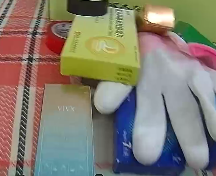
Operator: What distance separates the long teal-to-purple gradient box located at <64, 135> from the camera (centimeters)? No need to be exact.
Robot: 15 cm.
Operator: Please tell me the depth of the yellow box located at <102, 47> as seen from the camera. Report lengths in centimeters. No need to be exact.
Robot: 21 cm.
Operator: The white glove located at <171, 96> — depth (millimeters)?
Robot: 195 mm.
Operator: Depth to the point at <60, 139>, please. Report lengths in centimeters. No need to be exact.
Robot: 15 cm.
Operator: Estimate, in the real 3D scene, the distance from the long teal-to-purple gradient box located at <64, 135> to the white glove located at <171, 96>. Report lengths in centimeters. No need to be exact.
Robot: 9 cm.
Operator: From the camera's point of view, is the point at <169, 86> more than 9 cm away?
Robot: Yes.
